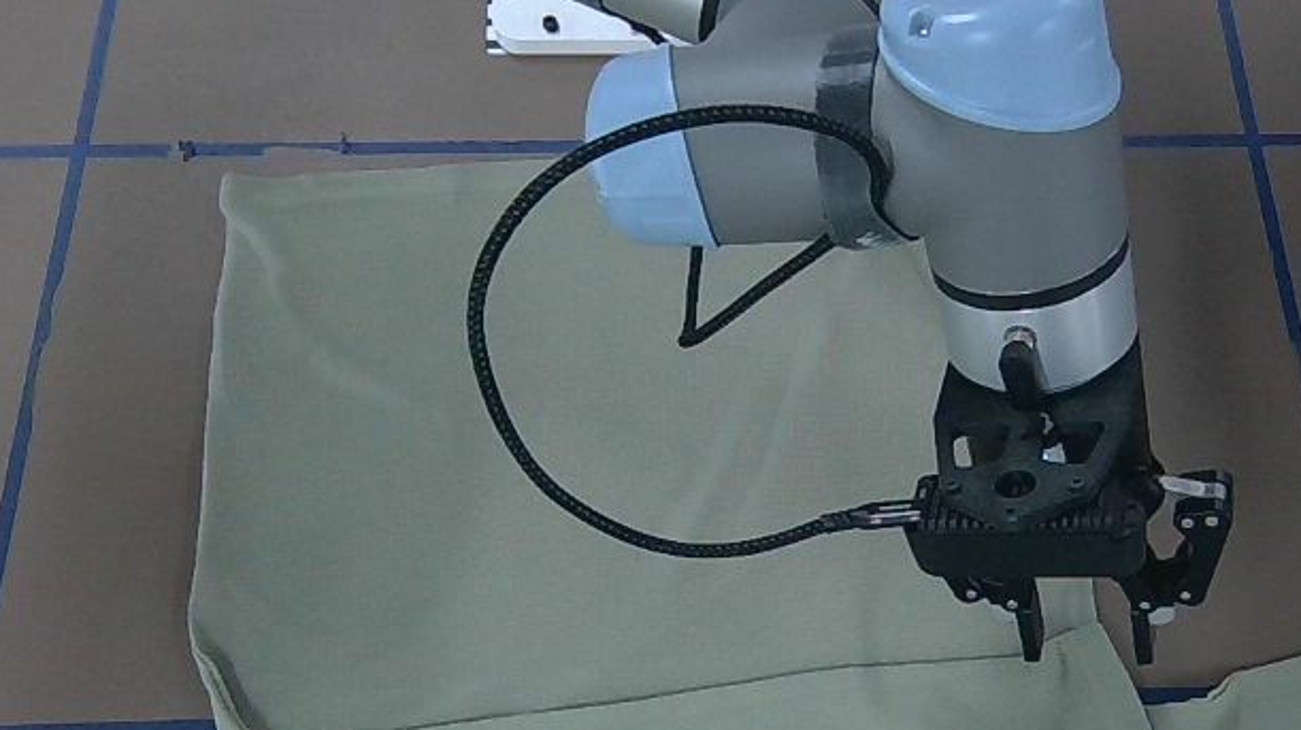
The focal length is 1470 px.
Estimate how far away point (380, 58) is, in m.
1.018
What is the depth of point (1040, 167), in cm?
49.4
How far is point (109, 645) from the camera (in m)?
0.840
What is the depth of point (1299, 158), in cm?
102.1
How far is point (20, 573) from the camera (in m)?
0.850
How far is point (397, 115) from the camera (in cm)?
100.6
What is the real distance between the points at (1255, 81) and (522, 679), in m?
0.668
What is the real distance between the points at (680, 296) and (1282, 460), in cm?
39.5
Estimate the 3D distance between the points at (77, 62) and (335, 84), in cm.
17.7
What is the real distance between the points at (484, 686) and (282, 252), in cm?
32.4
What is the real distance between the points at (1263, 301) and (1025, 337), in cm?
49.7
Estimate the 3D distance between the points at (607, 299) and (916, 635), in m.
0.296
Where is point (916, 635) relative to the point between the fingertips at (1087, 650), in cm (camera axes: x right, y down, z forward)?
-6.8, 0.5, 15.4
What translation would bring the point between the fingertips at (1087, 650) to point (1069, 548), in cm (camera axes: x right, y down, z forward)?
-4.2, -5.2, -17.7
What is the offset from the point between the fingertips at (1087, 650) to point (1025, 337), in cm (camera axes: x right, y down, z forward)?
-5.6, -12.9, -16.6
